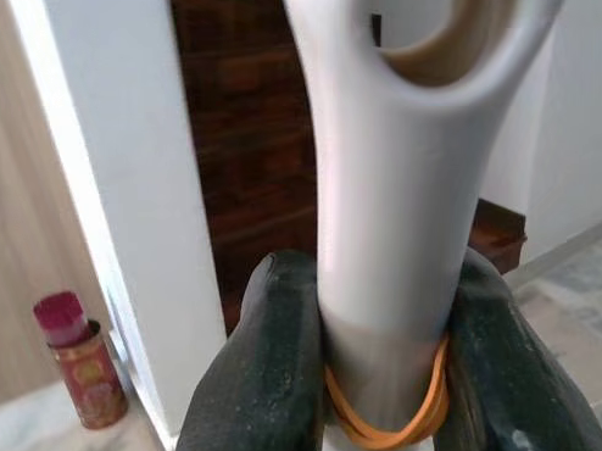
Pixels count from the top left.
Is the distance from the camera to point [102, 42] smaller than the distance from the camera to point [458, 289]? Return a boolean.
false
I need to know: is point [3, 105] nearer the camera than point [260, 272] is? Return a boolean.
false
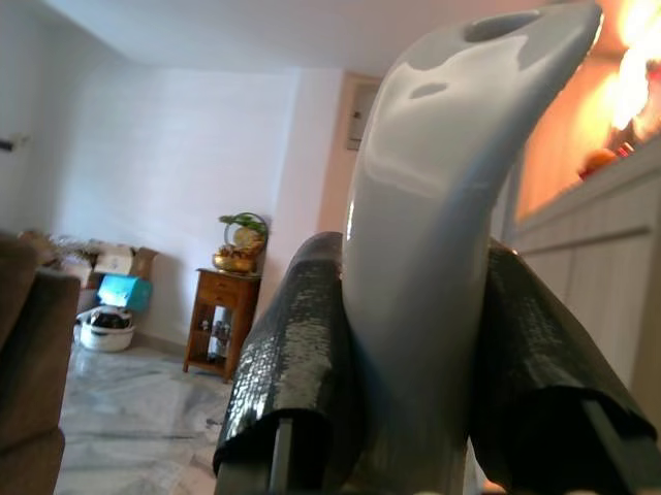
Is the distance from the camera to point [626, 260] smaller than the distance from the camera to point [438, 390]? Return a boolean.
false
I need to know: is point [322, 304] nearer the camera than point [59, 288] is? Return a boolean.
true
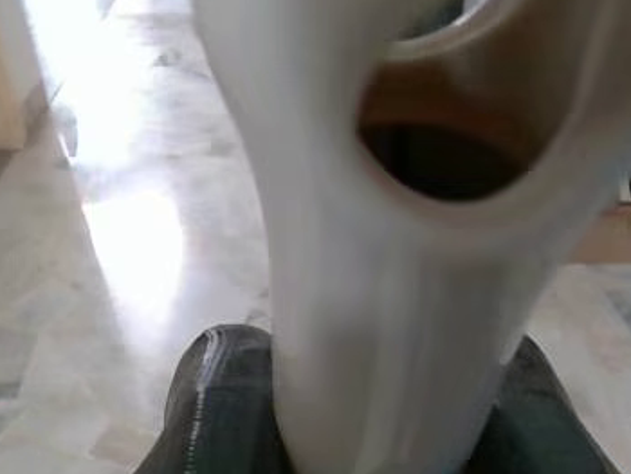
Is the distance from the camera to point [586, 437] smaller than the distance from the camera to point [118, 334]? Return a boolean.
true
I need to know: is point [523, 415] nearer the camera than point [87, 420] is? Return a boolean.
true
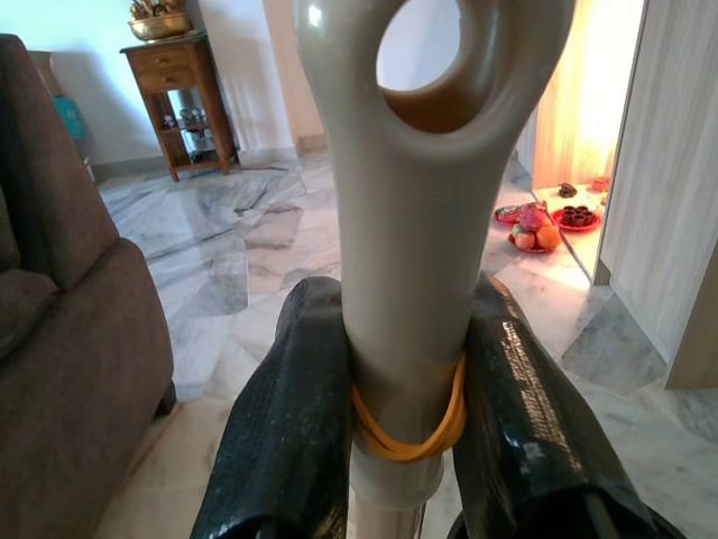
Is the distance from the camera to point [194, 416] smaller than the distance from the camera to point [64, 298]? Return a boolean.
false
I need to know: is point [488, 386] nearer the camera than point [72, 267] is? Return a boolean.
true
